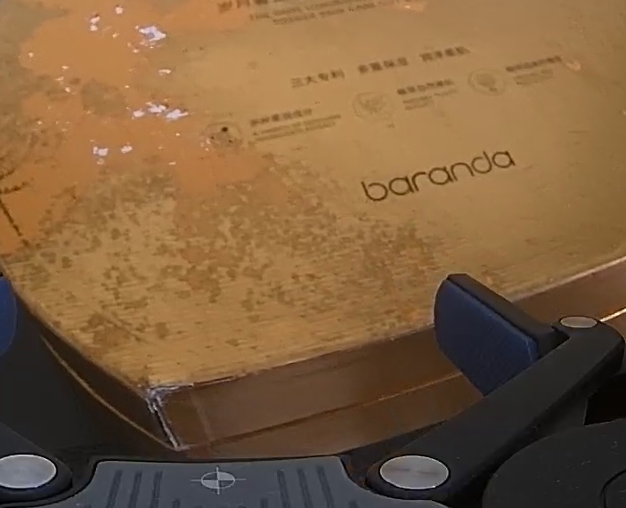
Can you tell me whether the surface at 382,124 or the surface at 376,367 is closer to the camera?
The surface at 376,367.
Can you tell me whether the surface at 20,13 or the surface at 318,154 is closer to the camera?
The surface at 318,154.
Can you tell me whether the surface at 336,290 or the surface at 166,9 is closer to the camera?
The surface at 336,290.
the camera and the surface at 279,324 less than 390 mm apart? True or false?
True.
